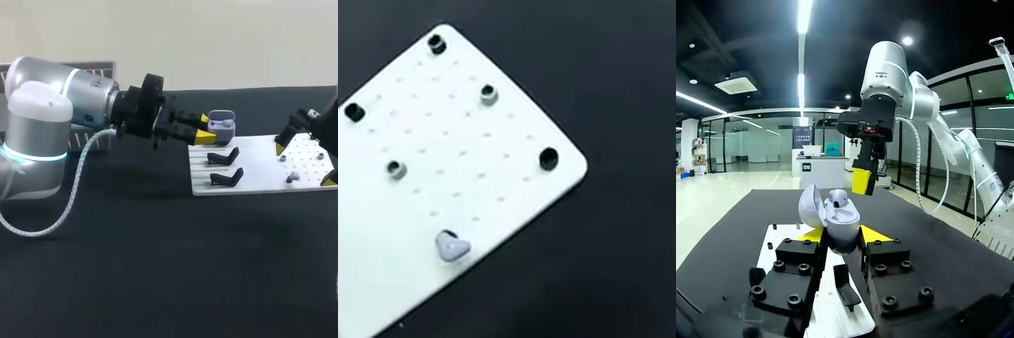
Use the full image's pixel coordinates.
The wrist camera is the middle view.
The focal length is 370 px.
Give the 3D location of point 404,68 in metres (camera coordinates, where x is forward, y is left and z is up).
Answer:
(0.268, 0.075, 0.080)

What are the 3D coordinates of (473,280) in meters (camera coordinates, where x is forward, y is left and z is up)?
(0.220, 0.020, -0.069)

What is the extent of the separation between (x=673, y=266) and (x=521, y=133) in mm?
130

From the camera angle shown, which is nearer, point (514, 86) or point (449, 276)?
point (449, 276)

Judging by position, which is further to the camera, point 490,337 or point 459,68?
point 459,68

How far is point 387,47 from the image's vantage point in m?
0.285

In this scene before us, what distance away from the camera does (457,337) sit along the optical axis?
0.210 meters

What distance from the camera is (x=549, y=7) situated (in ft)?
0.909

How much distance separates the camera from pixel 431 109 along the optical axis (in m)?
0.255

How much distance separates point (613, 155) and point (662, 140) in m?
0.039

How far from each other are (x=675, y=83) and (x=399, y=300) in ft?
0.815

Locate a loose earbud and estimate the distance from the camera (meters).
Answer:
(451, 247), 0.195 meters

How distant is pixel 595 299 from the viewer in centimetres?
21.0

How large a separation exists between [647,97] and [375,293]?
23.3 centimetres

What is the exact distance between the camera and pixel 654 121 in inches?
9.43

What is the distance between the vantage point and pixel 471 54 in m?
0.264

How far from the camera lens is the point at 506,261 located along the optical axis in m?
0.222

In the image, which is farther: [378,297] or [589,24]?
[589,24]
